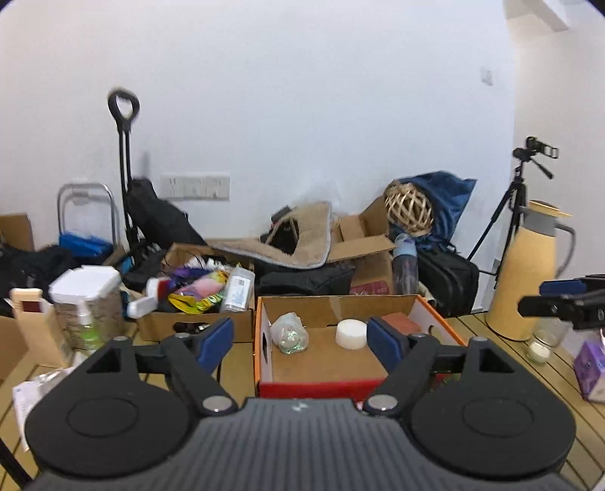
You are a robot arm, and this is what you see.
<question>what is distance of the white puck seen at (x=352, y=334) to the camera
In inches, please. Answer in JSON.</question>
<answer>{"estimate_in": 18.6}</answer>
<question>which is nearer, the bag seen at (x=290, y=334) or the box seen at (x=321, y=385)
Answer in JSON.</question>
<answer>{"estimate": "box"}</answer>
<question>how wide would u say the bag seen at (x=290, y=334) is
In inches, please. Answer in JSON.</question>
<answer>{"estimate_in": 2.2}</answer>
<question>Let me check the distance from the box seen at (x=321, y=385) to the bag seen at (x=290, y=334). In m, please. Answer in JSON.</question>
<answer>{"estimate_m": 0.143}</answer>
